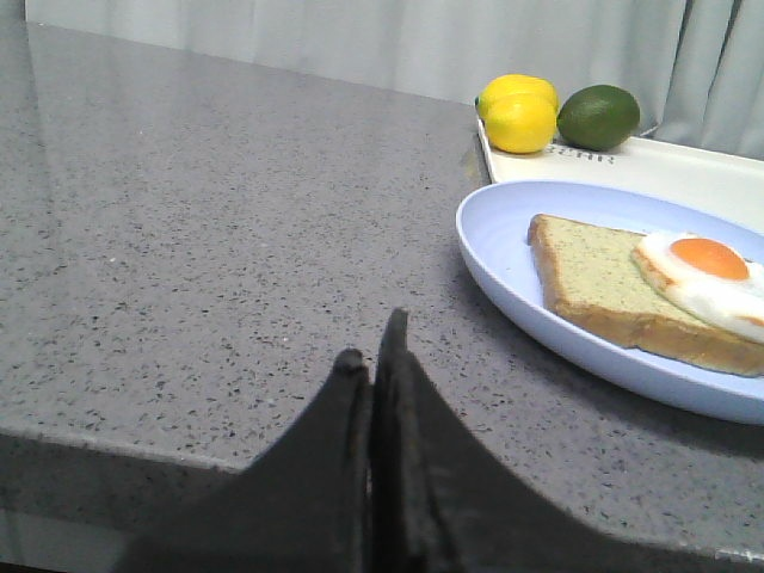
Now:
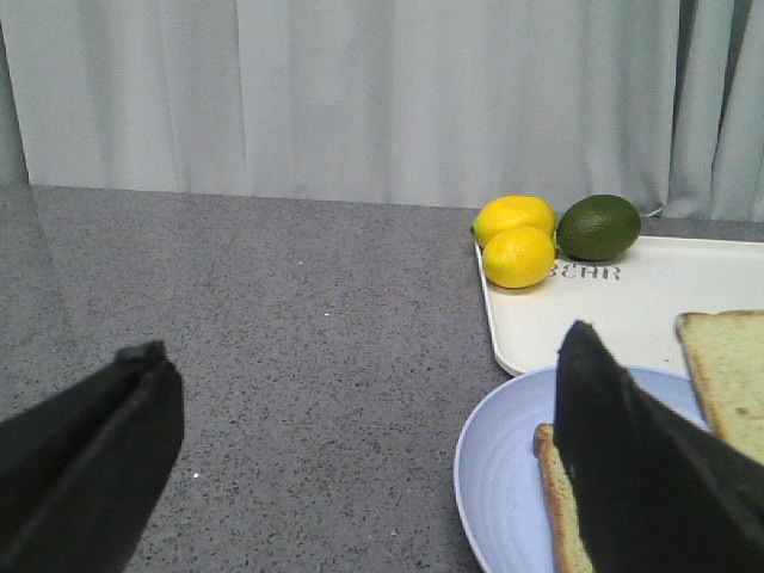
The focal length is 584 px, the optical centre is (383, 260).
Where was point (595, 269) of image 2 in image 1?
[590, 154]
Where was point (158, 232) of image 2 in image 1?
[157, 70]
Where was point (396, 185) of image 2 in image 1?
[401, 72]
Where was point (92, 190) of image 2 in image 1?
[90, 36]
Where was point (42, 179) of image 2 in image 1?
[39, 19]
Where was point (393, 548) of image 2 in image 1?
[388, 280]
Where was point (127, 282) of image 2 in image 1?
[124, 94]
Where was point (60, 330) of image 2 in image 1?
[55, 110]
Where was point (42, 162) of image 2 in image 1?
[42, 0]
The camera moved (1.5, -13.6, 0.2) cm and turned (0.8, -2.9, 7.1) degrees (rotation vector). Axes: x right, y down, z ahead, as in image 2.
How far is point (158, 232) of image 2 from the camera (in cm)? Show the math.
In image 1: (157, 70)
Lens distortion: small
With the camera's turn undone = (157, 70) rotated by (-0.8, 2.9, -7.1) degrees = (171, 109)
Disparity in y = 109 - 232 = -123 px
Pixels from centre = 109 - 260 = -151 px
Depth = (focal length * move down - pixels from centre * move ahead) / disparity = (584 * (-13.6) - (-151) * 0.2) / (-123) = (-7942.4 - (-30.2)) / (-123) = -7912.2 / (-123) = 64.3 cm
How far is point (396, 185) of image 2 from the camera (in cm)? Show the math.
In image 1: (401, 72)
Lens distortion: small
With the camera's turn undone = (401, 72) rotated by (-0.8, 2.9, -7.1) degrees = (408, 78)
Disparity in y = 78 - 185 = -107 px
Pixels from centre = 78 - 260 = -182 px
Depth = (focal length * move down - pixels from centre * move ahead) / disparity = (584 * (-13.6) - (-182) * 0.2) / (-107) = (-7942.4 - (-36.4)) / (-107) = -7906 / (-107) = 73.9 cm
